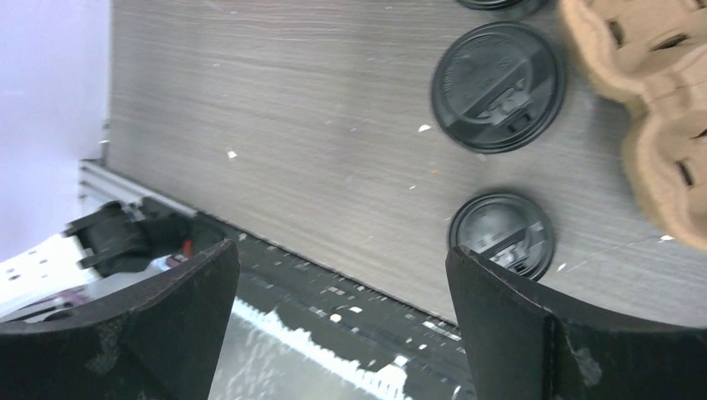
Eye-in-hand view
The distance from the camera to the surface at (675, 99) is 21.8 centimetres.
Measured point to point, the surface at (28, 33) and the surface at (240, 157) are 43.7 centimetres apart.
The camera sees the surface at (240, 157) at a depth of 50.6 centimetres.
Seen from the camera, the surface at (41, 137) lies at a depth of 64.6 centimetres.
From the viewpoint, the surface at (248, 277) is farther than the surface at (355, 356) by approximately 7.5 centimetres.
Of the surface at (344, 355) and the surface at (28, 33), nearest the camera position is the surface at (344, 355).
